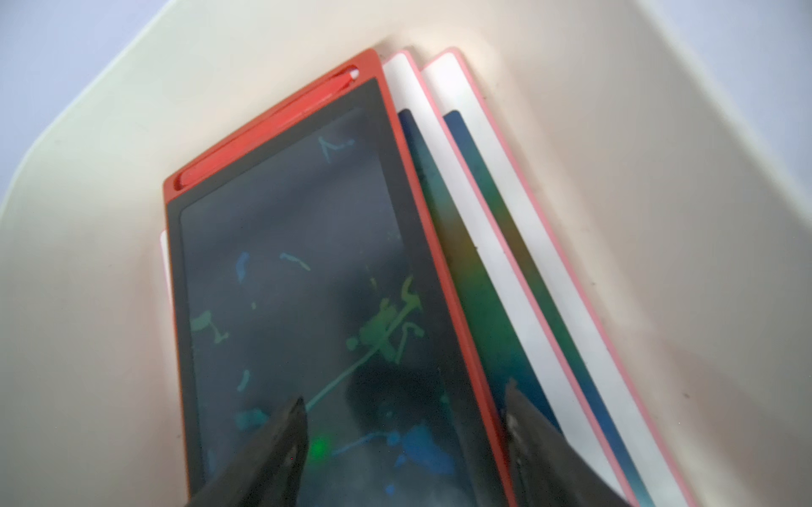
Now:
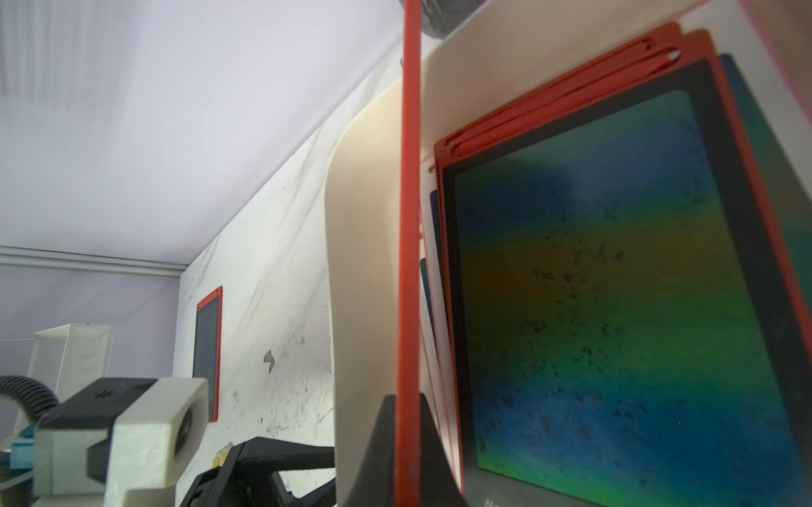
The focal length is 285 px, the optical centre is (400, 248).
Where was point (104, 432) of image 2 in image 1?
out of view
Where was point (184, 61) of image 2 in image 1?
out of view
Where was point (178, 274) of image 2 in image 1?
out of view
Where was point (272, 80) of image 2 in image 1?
out of view
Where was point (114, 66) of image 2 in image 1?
out of view
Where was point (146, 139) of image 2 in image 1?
out of view
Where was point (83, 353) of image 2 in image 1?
out of view
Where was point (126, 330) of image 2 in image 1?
out of view
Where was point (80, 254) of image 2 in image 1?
out of view
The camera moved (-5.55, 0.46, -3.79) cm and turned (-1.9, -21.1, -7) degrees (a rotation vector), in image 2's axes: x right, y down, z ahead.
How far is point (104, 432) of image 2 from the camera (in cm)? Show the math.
Match in image 1: out of view, so can't triangulate
Depth: about 11.9 cm
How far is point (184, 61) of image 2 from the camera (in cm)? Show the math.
Match in image 1: out of view, so can't triangulate
Depth: about 32.8 cm
